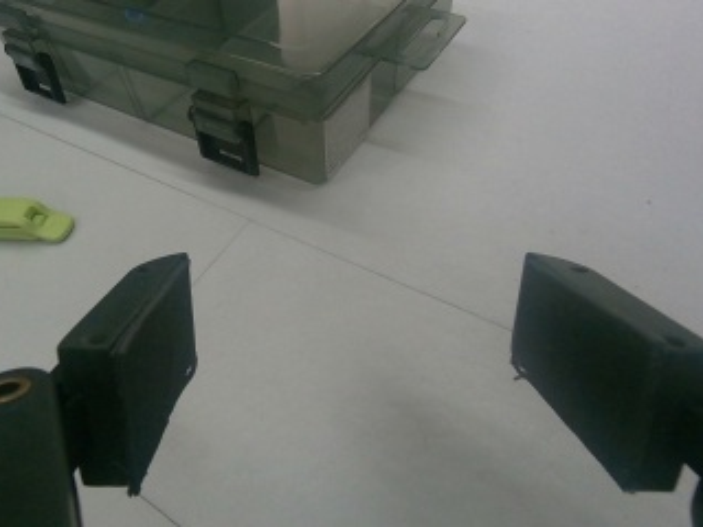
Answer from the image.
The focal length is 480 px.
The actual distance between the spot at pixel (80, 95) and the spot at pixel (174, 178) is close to 86 mm.
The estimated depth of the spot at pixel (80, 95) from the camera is 227 mm.
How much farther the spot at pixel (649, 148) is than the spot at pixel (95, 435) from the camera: 137 mm.
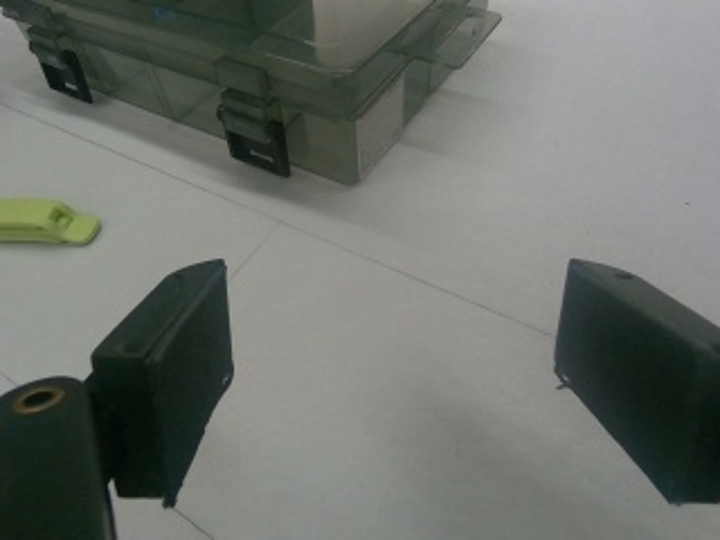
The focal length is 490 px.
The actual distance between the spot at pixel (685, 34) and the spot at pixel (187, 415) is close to 285 mm.
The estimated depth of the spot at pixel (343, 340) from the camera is 150 mm.
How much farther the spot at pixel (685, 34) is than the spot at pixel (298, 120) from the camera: 68 mm.
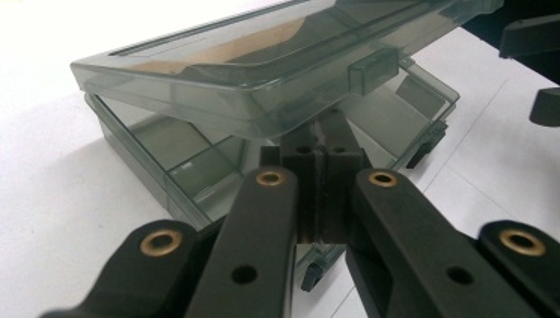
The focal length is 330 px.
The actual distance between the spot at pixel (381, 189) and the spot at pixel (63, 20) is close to 268 mm.
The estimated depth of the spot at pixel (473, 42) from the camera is 392 mm.
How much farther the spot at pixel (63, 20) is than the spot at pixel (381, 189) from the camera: 164 mm.
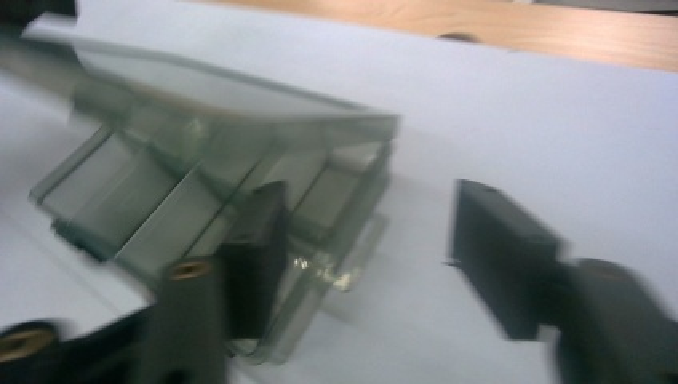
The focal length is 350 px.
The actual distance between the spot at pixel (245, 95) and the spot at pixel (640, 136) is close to 285 mm.
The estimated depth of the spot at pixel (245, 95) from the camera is 304 mm.
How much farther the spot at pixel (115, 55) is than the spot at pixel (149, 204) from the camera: 146 mm.
